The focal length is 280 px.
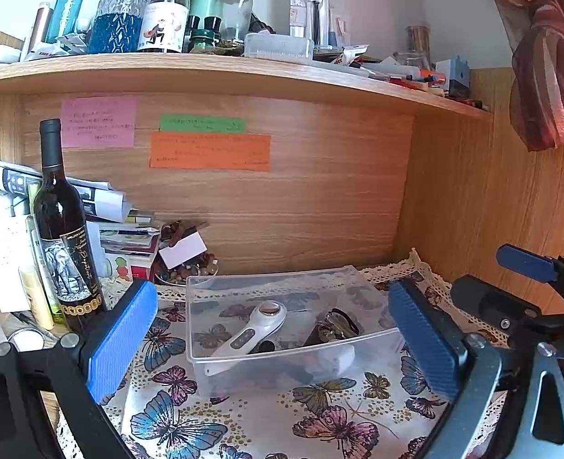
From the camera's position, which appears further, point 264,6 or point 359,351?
point 264,6

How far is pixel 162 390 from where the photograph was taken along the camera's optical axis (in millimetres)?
259

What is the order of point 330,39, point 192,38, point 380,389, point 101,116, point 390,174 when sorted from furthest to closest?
point 390,174 > point 330,39 > point 101,116 > point 380,389 > point 192,38

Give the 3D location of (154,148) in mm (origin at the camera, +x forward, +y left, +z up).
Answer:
(419, 212, 132)

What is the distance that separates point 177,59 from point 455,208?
49.6 centimetres

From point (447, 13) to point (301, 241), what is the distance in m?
0.62

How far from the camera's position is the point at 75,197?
10.43 inches

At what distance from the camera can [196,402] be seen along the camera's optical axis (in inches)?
10.09

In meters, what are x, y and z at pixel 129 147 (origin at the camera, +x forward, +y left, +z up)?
(0.404, 0.255, 0.132)

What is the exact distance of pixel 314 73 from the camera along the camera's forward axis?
24.2 cm

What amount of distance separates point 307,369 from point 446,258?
14.08 inches

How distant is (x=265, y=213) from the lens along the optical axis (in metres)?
0.52

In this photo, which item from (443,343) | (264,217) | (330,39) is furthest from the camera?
(264,217)

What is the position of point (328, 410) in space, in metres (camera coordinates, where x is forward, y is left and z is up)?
(0.263, -0.052, -0.203)

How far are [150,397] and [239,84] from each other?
1.256 feet

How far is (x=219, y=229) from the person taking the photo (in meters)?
0.51

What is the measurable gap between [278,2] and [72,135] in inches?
17.54

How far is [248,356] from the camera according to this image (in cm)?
24.9

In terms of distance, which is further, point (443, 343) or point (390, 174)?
point (390, 174)

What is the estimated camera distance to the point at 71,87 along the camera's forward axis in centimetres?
27.6

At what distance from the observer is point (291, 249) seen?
0.56 metres

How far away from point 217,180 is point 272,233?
0.486 ft

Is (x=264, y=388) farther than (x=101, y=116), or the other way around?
(x=101, y=116)
